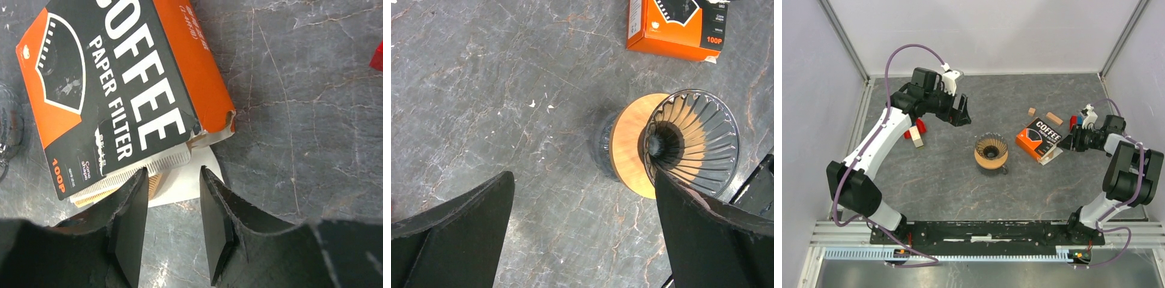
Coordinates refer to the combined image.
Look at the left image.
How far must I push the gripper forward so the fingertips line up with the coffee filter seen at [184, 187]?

15 mm

